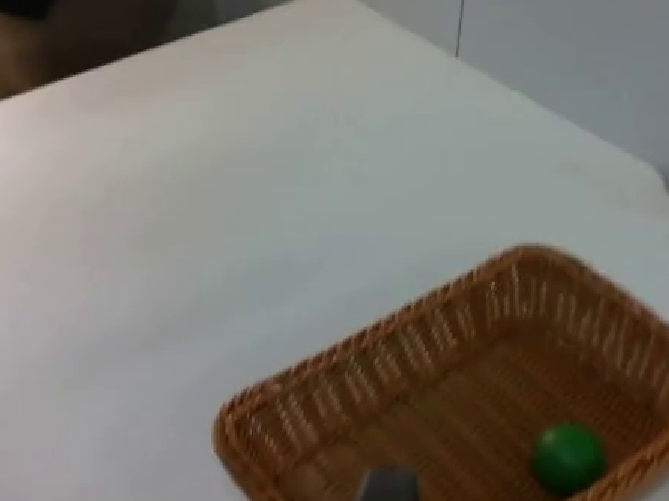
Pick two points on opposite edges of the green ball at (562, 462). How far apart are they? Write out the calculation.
Actual size ≈ 4.4 cm
Opposite edges: (541, 484), (592, 433)
Apparent size = √((592 - 541)² + (484 - 433)²) = 72 px
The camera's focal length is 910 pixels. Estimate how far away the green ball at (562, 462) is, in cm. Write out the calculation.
Distance from the camera = focal length · actual size / apparent size = 910 · 4.4 / 72 = 55.6 cm
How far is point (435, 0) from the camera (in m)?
1.001
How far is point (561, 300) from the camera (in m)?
0.659
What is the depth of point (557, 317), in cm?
66.6
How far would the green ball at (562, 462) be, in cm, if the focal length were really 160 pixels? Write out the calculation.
Distance from the camera = focal length · actual size / apparent size = 160 · 4.4 / 72 = 9.8 cm
